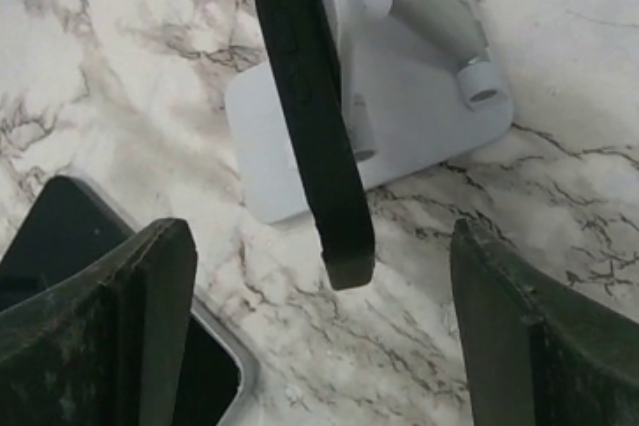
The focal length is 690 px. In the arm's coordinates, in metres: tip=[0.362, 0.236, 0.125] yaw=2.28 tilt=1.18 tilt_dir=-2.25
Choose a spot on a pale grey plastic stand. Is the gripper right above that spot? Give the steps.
Pale grey plastic stand: at (423, 88)
Where the gripper would land: (318, 238)
Offset right in the image: about -0.007 m, after correcting for the viewing angle (in raw pixels, the point is right of the landing spot)
Offset up in the image: about 0.069 m
Image right, in the arm's axes = (cos(yaw), sin(yaw)) = (cos(2.28), sin(2.28)) = (-0.651, 0.759)
Image up, in the arm's axes = (-sin(yaw), cos(yaw)) = (-0.759, -0.651)
Move = offset right * image right + offset up * image up = -0.007 * (-0.651, 0.759) + 0.069 * (-0.759, -0.651) = (-0.048, -0.050) m
Target = tip + move = (0.362, 0.236) + (-0.048, -0.050) = (0.314, 0.186) m
Distance to move = sqrt((-0.048)^2 + (-0.050)^2) = 0.069 m
Lined up (within 0.02 m)? 0.069 >= 0.02, so no
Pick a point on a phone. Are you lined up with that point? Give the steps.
Phone: at (71, 229)
Where the gripper would land: (318, 238)
Offset right in the image: about -0.173 m
Offset up in the image: about 0.029 m
Image right, in the arm's axes = (cos(yaw), sin(yaw)) = (cos(2.28), sin(2.28)) = (-0.651, 0.759)
Image up, in the arm's axes = (-sin(yaw), cos(yaw)) = (-0.759, -0.651)
Move = offset right * image right + offset up * image up = -0.173 * (-0.651, 0.759) + 0.029 * (-0.759, -0.651) = (0.091, -0.150) m
Target = tip + move = (0.362, 0.236) + (0.091, -0.150) = (0.453, 0.086) m
Distance to move = sqrt(0.091^2 + (-0.150)^2) = 0.175 m
Lined up (within 0.02 m)? 0.175 >= 0.02, so no
